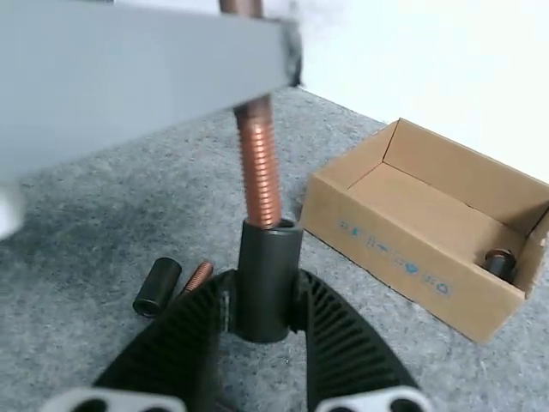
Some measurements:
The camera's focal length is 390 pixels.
Q1. dist the black cylindrical sleeve at x=267, y=278 to the copper hex-head bolt at x=260, y=177? Reply in plain English.
A1. Taking depth into account, the black cylindrical sleeve at x=267, y=278 and the copper hex-head bolt at x=260, y=177 are 3.0 cm apart.

Q2. dist the surface at x=302, y=281 to the surface at x=339, y=40? Reply in plain English.
A2. Taking depth into account, the surface at x=302, y=281 and the surface at x=339, y=40 are 41.4 cm apart.

Q3. dist the surface at x=117, y=269 to the surface at x=51, y=269? Reply in plain English.
A3. Taking depth into account, the surface at x=117, y=269 and the surface at x=51, y=269 are 3.8 cm apart.

Q4. dist the surface at x=275, y=347 to the surface at x=478, y=118? Reply in plain English.
A4. Taking depth into account, the surface at x=275, y=347 and the surface at x=478, y=118 are 33.7 cm apart.

Q5. what depth is the copper hex-head bolt at x=260, y=177 at
Reply in plain English.
A5. The copper hex-head bolt at x=260, y=177 has a depth from the camera of 11.2 cm.

Q6. Between the black cylindrical sleeve at x=267, y=278 and the surface at x=339, y=40, which is at greater depth? Reply in plain English.
A6. Between the black cylindrical sleeve at x=267, y=278 and the surface at x=339, y=40, the object deeper in the scene is the surface at x=339, y=40.

Q7. Depth reading at the surface at x=48, y=314? Reply in plain English.
A7. The surface at x=48, y=314 sits 21.8 cm from the camera.

